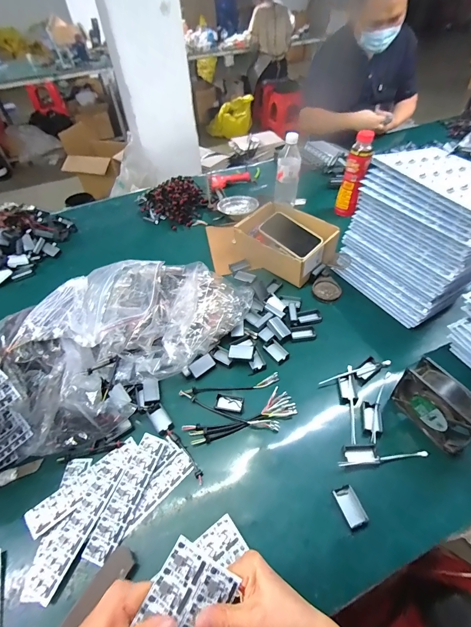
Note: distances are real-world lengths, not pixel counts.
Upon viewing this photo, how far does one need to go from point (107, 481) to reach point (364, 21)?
1625 millimetres

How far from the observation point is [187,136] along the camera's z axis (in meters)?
1.915

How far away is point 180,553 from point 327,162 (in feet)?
4.209

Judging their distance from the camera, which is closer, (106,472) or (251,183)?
(106,472)

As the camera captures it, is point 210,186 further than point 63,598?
Yes

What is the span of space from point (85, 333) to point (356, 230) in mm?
625

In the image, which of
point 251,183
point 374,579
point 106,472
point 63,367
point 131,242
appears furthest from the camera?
point 251,183

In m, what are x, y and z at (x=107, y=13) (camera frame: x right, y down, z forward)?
(-0.592, -1.385, 1.402)

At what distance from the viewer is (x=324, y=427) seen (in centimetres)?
52.5

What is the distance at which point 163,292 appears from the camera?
2.062 feet

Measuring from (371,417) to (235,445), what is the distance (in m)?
0.241

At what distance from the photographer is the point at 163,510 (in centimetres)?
46.3

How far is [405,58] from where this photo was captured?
4.357 ft

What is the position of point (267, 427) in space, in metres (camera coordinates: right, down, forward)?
(0.057, 0.200, 0.535)

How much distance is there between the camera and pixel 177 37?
1550mm

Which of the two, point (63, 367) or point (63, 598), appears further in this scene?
point (63, 367)

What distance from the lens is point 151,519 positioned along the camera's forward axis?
0.455 metres

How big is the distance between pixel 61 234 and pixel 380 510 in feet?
3.475

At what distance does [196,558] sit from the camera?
31.0 cm

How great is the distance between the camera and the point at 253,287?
2.391ft

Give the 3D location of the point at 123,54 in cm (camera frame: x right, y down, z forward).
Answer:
(-57.0, -131.6, 154.6)

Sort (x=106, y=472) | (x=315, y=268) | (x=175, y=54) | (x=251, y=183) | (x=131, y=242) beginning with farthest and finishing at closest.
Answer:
(x=175, y=54) → (x=251, y=183) → (x=131, y=242) → (x=315, y=268) → (x=106, y=472)

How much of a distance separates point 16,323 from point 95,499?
1.320 ft
